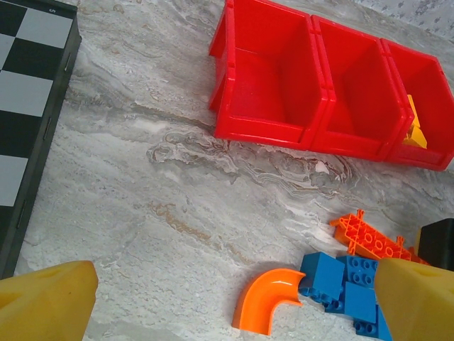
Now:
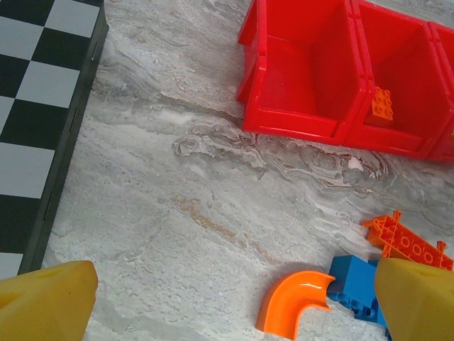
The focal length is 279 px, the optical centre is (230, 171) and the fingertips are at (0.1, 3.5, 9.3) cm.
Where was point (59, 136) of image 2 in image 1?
[33, 144]
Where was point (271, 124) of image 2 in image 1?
[241, 131]
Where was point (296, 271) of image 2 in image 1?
[269, 270]
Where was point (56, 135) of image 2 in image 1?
[29, 143]
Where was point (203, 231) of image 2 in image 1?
[178, 235]
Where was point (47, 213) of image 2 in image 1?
[19, 221]
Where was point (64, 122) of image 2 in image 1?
[37, 131]
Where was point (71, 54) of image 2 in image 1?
[43, 64]
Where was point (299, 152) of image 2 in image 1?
[269, 157]
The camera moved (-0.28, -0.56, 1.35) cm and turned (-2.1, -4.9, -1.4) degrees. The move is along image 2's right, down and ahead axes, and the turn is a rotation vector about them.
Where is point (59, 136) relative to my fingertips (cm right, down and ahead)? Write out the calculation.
Match in image 1: (33, 144)
Lens distortion: small
Corrected for the turn = (33, 144) rotated by (2.1, 4.9, 1.4) degrees = (67, 131)
Disparity in x = 67 − 59 = 8 px, too small to triangulate
Depth by eye ≈ 22.4 cm
Right of the camera ≈ -13.9 cm
Down from the camera ≈ -2.8 cm
From the fingertips = (right, down, depth) − fingertips = (-13.9, -2.8, 22.4) − (0.1, 3.5, 9.3) = (-14.0, -6.3, 13.1) cm
Between the fingers? no
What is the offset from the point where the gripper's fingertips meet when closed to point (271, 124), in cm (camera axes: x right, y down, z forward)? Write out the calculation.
Match in image 1: (241, 131)
Lens distortion: small
Corrected for the turn = (241, 131) rotated by (2.1, 4.9, 1.4) degrees = (266, 121)
Disparity in x = 266 − 271 = -5 px, too small to triangulate
Depth by eye ≈ 29.5 cm
Right of the camera = (x − centre x) × depth ÷ focal length = (271 − 230) × 29.5 ÷ 279 = 4.3 cm
Down from the camera = (y − centre y) × depth ÷ focal length = (124 − 171) × 29.5 ÷ 279 = -5.0 cm
From the fingertips = (right, down, depth) − fingertips = (4.3, -5.0, 29.5) − (0.1, 3.5, 9.3) = (4.2, -8.5, 20.2) cm
Between the fingers? no
